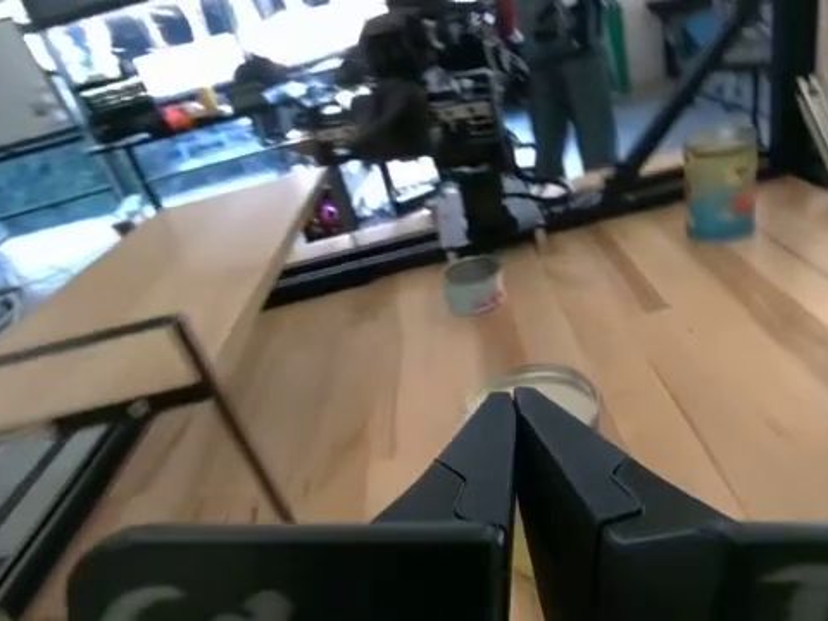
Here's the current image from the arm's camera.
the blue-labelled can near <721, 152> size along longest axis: 0.11 m.
